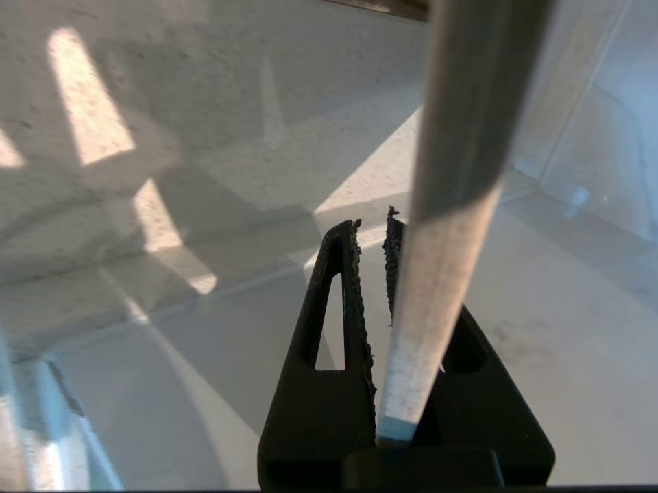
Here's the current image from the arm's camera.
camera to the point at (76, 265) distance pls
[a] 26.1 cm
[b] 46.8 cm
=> a
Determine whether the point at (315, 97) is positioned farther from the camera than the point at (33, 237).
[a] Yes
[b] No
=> a
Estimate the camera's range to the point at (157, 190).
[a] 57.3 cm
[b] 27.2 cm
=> b
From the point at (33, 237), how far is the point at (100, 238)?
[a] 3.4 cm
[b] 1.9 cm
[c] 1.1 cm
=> a
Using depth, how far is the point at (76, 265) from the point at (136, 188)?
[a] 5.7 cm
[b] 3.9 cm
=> a
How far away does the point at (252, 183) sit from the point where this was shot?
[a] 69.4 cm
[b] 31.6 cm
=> b
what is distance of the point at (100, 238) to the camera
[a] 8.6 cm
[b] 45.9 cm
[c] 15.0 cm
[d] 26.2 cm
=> d
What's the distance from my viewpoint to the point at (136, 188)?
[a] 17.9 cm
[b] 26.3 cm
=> b
